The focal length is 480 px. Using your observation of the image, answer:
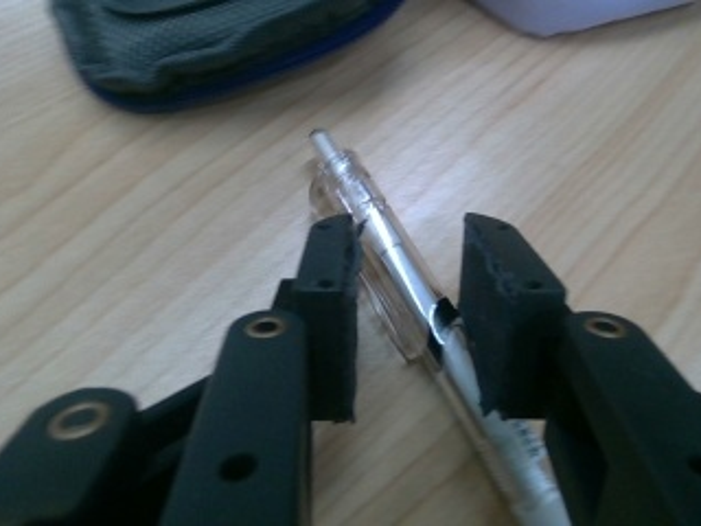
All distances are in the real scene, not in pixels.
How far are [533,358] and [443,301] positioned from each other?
2.1cm

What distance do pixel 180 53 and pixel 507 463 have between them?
117 mm

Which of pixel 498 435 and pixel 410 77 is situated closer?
pixel 498 435

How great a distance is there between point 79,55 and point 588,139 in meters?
0.14

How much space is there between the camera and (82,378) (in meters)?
0.10

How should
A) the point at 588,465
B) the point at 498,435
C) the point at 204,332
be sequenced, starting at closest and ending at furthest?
the point at 588,465 → the point at 498,435 → the point at 204,332

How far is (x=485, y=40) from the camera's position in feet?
0.49

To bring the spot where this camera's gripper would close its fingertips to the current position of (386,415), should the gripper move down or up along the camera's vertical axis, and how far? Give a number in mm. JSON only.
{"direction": "down", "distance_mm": 31}

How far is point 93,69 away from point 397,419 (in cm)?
11.4

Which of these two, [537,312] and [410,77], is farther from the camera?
[410,77]

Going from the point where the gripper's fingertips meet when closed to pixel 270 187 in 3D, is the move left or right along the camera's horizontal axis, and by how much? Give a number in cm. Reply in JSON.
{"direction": "left", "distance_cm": 3.7}

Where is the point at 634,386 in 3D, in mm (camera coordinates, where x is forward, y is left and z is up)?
(58, -36, -16)

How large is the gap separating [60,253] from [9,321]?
1.8 centimetres

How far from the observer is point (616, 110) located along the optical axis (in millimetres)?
140

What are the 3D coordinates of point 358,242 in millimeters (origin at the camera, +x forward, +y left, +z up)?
(93, -2, 4)

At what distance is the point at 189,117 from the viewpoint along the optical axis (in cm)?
13.2

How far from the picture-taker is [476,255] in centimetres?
8.7

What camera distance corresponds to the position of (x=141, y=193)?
0.403 feet

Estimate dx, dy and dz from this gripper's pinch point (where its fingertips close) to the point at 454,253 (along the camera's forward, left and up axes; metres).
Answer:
(0.008, -0.010, 0.004)

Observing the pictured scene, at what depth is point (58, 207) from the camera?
121mm

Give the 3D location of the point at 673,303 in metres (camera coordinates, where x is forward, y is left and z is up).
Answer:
(0.115, -0.082, -0.010)

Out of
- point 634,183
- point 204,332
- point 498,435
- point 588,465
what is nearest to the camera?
point 588,465

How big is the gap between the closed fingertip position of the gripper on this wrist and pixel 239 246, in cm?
4.4

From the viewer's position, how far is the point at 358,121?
5.28 inches

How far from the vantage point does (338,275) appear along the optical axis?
0.08 metres

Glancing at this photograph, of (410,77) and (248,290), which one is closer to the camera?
(248,290)
